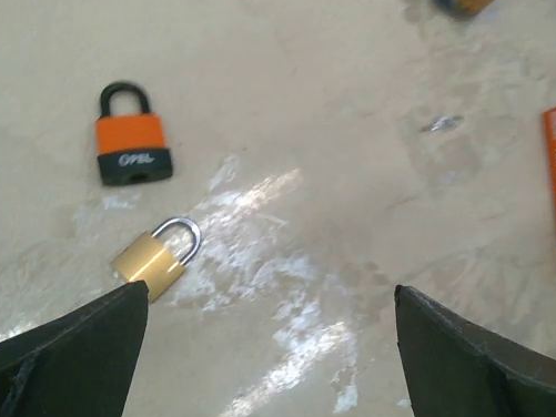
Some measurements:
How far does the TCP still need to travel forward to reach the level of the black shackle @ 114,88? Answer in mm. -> Around 184 millimeters.
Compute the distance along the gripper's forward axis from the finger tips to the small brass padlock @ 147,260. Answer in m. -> Around 0.084 meters.
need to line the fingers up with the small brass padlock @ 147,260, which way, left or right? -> Left.
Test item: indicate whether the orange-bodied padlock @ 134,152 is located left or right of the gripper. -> Left.
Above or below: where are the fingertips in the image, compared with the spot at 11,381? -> Above.
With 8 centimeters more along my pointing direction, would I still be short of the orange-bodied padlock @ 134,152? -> Yes.
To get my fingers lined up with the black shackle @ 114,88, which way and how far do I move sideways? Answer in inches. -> 4.4 inches left.
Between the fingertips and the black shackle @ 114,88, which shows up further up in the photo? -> The black shackle @ 114,88.
